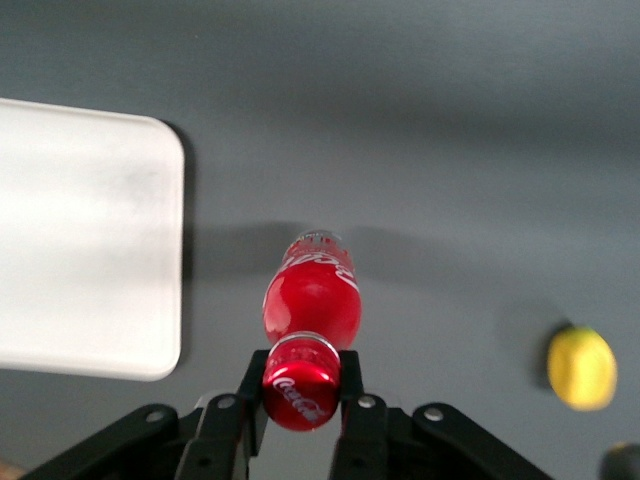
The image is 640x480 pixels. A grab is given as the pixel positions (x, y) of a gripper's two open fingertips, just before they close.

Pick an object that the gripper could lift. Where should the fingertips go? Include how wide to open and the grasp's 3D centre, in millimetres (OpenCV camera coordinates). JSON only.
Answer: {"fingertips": [[536, 361], [613, 351]], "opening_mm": 82, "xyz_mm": [263, 122, 402]}

